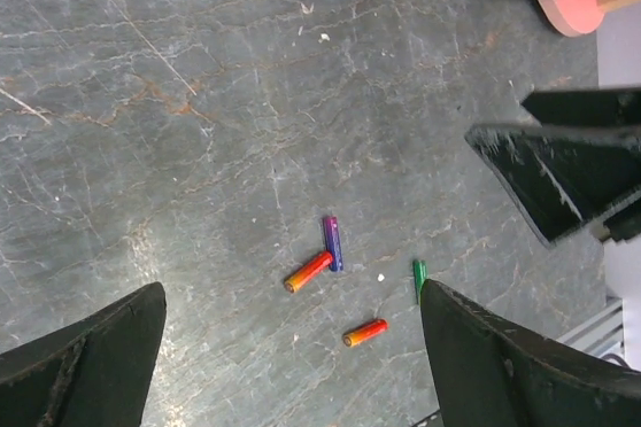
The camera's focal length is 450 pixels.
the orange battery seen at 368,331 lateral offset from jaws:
0.062 m right.
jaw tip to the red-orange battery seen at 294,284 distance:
0.183 m.
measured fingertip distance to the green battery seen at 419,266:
0.288 m.
